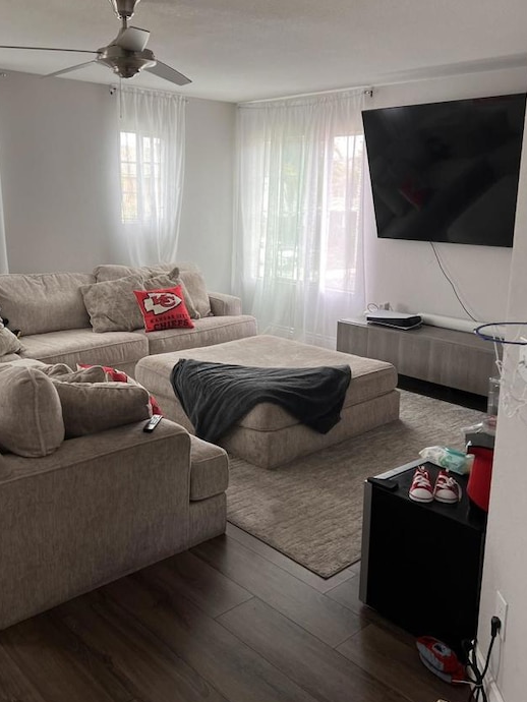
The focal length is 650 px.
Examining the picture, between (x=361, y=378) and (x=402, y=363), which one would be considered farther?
(x=402, y=363)

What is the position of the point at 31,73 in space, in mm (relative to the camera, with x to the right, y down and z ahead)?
(-2025, -2415, 5509)

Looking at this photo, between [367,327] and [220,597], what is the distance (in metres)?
3.48

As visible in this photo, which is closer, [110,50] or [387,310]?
[110,50]

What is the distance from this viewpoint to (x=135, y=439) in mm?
2576

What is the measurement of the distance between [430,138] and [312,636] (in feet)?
13.8

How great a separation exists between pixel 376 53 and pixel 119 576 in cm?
379

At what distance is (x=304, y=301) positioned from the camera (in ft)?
22.0

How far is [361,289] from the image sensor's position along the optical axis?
20.6 feet

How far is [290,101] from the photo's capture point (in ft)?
21.3

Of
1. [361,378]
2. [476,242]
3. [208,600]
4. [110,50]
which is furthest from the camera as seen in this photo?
[476,242]

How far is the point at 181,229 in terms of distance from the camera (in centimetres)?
695

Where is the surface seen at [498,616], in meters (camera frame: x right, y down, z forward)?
(0.67, 0.75, 1.90)

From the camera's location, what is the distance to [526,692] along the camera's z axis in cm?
170

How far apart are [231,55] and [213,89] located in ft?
5.10

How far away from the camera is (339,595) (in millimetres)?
2606

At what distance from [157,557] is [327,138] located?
4.66 meters

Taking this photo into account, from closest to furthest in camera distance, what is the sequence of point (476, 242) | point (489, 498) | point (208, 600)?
point (489, 498)
point (208, 600)
point (476, 242)

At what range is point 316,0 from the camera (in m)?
3.28

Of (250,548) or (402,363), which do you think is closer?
(250,548)

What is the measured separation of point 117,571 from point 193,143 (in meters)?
5.22

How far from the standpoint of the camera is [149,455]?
2601 millimetres

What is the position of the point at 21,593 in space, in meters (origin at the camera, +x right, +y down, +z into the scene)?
(-0.87, 0.87, 2.36)
